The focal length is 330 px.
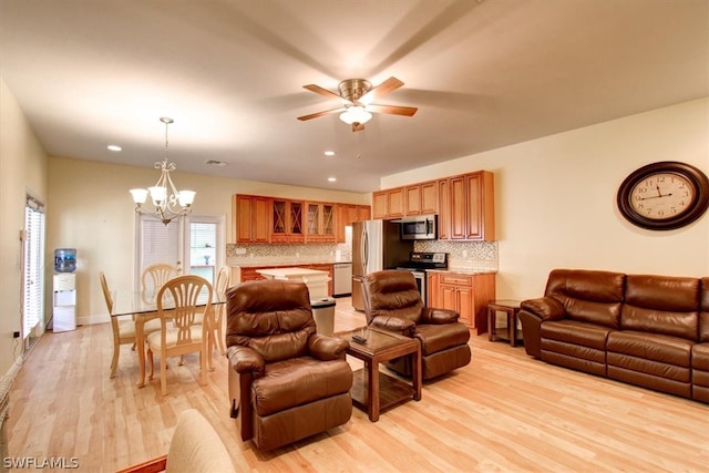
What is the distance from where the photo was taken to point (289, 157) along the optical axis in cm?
543

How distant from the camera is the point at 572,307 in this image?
3904 mm

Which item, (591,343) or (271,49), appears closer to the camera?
(271,49)

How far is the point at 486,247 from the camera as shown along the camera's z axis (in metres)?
5.25

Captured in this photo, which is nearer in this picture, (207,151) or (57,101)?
(57,101)

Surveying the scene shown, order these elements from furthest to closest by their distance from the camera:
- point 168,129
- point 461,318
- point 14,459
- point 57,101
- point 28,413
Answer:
point 461,318, point 168,129, point 57,101, point 28,413, point 14,459

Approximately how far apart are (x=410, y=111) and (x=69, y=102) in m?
3.38

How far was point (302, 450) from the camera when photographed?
222 cm

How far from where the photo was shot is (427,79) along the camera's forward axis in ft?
9.47

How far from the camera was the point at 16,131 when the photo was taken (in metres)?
3.26

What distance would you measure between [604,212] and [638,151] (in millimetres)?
762

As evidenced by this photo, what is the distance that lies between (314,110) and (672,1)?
9.36 feet

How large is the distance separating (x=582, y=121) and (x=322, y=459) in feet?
14.8

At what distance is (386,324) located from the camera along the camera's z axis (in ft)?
11.1

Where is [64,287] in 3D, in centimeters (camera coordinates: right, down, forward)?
(-456, 80, 513)

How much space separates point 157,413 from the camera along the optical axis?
2.69 m

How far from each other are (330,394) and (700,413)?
2980 millimetres

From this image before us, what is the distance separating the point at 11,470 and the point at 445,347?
3.30 meters

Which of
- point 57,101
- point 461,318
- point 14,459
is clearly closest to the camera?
point 14,459

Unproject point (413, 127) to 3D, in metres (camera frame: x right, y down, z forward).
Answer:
(0.74, -1.36, 4.07)

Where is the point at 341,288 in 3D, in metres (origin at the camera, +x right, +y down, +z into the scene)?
(-0.32, 1.31, 8.20)

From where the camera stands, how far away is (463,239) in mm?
5262

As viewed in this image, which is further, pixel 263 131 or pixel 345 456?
pixel 263 131
